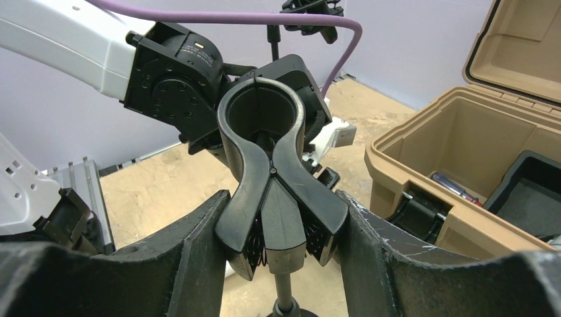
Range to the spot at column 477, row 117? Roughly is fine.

About 43 cm

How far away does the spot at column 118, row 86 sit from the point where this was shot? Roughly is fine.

About 21 cm

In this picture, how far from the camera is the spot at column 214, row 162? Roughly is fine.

About 61 cm

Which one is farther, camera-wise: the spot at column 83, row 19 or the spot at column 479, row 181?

The spot at column 479, row 181

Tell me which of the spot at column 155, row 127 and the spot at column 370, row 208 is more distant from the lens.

The spot at column 155, row 127

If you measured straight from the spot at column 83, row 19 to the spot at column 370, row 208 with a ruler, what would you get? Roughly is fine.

About 38 cm

